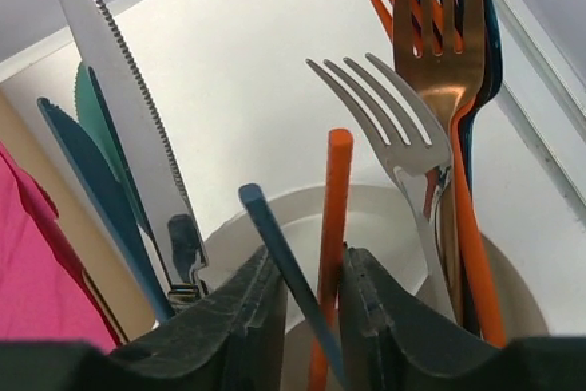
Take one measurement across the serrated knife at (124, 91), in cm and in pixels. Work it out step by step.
Physical size ≈ 1.1 cm
Opposite edges: (106, 99), (144, 84)
Size in pixels = √((144 − 106)² + (99 − 84)²) = 41 px
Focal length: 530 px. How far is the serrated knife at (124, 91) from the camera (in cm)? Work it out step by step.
Distance from the camera = focal length × physical size / size in pixels = 530 × 1.1 / 41 = 14.2 cm
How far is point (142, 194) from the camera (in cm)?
16.0
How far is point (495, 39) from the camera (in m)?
0.15
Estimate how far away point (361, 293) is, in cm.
10.3
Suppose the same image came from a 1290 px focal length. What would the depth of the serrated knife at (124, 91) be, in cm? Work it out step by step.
Distance from the camera = focal length × physical size / size in pixels = 1290 × 1.1 / 41 = 34.6 cm
